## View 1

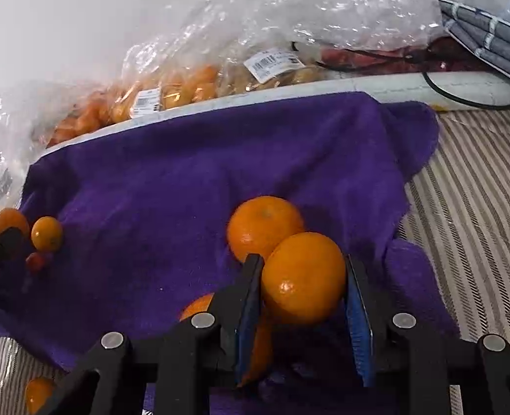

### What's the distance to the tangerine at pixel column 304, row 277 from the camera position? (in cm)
9.7 centimeters

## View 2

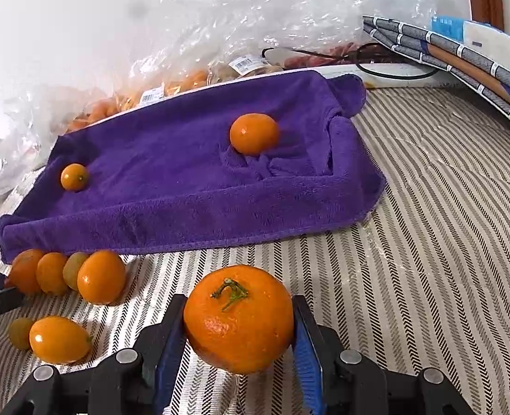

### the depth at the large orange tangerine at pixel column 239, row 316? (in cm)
8.9 centimeters

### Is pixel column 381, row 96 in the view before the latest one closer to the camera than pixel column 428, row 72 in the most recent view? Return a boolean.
True

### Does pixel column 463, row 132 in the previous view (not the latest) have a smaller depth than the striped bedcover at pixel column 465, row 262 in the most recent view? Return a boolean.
False

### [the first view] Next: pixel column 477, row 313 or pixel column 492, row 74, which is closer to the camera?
Pixel column 477, row 313

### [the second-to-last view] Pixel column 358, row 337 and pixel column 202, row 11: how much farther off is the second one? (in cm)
24.0 centimeters

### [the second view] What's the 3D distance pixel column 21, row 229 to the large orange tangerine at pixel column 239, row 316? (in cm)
24.3 centimeters

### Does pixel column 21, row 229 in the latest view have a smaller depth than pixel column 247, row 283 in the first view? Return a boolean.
False

